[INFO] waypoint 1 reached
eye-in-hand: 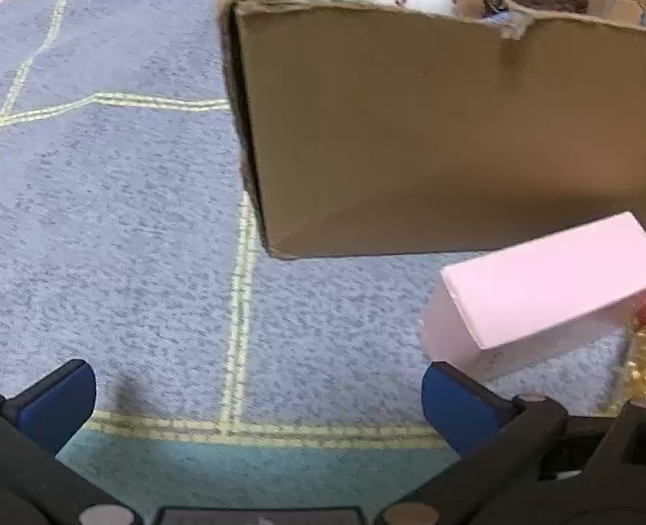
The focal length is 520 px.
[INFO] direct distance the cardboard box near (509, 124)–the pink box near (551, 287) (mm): 49
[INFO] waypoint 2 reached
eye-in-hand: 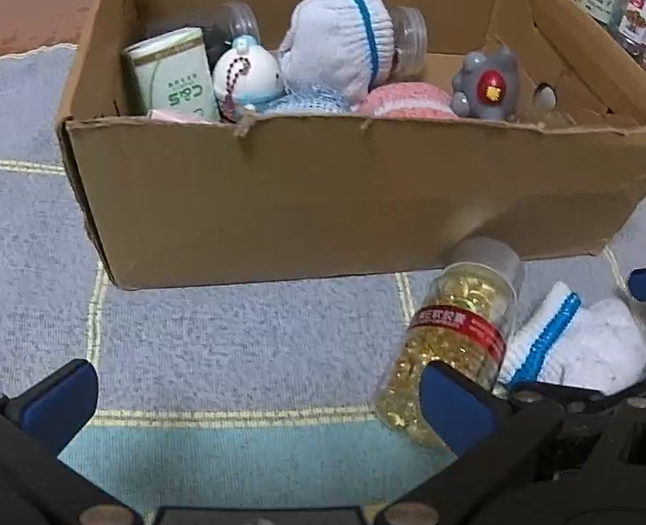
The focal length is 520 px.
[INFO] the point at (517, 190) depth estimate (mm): 219
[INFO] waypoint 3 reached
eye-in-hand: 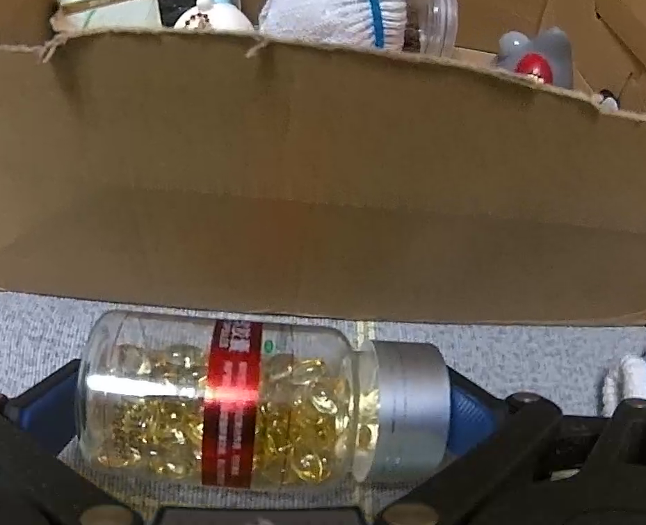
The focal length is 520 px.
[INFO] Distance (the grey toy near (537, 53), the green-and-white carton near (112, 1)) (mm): 189
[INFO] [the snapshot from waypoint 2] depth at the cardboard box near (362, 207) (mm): 212
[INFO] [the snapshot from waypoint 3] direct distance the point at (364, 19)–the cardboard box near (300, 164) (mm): 137
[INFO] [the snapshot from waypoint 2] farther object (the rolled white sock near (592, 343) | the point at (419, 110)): point at (419, 110)
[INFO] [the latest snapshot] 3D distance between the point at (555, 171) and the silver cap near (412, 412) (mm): 67
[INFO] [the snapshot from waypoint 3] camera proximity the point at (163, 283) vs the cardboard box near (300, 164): cardboard box near (300, 164)
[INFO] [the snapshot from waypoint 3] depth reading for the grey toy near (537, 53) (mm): 199
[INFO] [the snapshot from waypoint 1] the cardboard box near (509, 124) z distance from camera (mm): 129
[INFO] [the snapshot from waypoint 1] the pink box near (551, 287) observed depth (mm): 143
